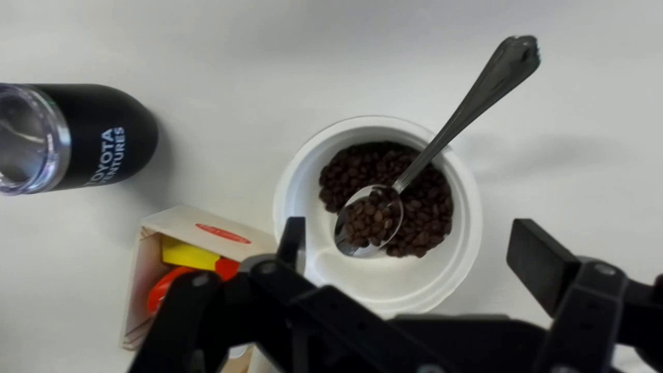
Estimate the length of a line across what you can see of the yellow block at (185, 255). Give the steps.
Actual span ≈ 5.5 cm
Edge pixels: (161, 247), (214, 266)
Span in pixels = sqrt((214 - 161)^2 + (266 - 247)^2) = 56 px
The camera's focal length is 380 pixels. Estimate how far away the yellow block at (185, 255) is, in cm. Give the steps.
Depth = focal length * actual span / span in pixels = 380 * 5.5 / 56 = 37.3 cm
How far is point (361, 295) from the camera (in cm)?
33.4
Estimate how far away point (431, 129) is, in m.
0.315
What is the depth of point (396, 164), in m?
0.319
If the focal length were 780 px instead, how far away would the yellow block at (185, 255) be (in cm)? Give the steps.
Depth = focal length * actual span / span in pixels = 780 * 5.5 / 56 = 76.6 cm
